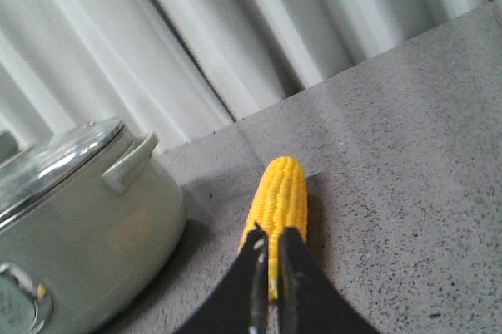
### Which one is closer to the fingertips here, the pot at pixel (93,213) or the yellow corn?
yellow corn

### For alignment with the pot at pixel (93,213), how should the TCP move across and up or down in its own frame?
left: 14.8 cm; down: 10.5 cm

